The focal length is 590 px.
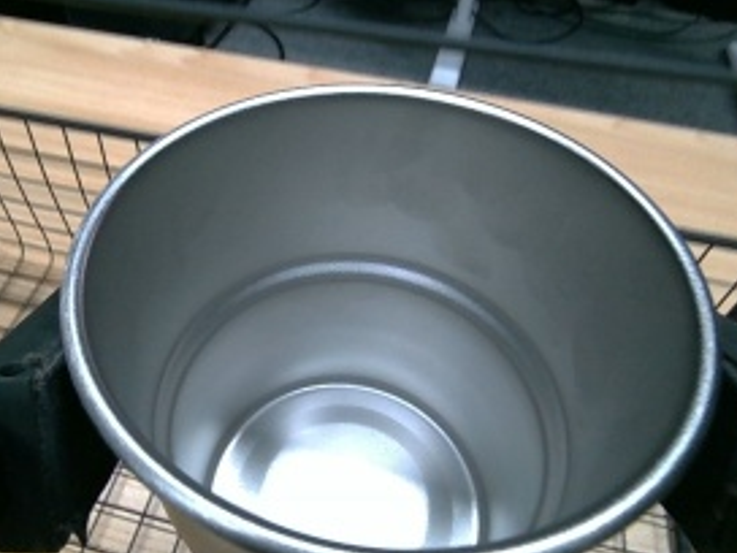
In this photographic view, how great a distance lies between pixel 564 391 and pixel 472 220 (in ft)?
0.104

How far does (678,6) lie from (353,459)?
210.7cm

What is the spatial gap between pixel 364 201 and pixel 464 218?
0.018 m

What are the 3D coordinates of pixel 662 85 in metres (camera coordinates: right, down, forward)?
(0.736, -0.482, 1.562)

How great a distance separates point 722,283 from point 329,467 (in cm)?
21.3

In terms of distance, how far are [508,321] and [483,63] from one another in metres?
1.565

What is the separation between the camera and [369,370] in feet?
0.417

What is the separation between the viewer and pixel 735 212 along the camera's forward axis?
28.9 cm

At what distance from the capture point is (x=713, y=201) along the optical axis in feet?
0.960

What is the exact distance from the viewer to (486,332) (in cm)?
11.2

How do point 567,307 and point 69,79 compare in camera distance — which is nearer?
point 567,307

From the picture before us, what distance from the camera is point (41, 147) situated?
0.280m

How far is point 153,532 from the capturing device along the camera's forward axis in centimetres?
17.0

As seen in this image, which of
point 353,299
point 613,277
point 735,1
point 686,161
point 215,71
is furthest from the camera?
point 735,1

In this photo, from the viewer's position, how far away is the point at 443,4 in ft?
5.805

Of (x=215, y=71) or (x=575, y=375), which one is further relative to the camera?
(x=215, y=71)

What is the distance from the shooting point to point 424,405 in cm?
12.6

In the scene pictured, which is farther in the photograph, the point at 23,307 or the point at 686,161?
the point at 686,161

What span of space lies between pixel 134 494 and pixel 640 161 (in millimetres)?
277

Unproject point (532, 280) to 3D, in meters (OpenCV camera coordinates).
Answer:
(0.027, 0.001, 0.101)

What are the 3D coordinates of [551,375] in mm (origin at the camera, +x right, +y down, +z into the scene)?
(30, 16, 101)

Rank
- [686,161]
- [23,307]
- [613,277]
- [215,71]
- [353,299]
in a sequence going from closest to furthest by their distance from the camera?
1. [613,277]
2. [353,299]
3. [23,307]
4. [686,161]
5. [215,71]

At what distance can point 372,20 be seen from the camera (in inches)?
67.17
